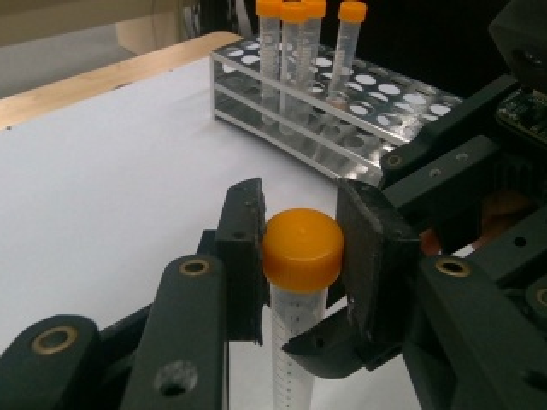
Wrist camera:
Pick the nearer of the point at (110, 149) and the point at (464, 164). point at (464, 164)
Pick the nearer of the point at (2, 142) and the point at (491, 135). point at (491, 135)
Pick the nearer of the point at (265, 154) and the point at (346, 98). point at (346, 98)
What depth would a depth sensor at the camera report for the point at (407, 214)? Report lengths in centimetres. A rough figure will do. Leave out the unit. 13
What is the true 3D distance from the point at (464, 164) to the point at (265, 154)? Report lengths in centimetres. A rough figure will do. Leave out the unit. 24
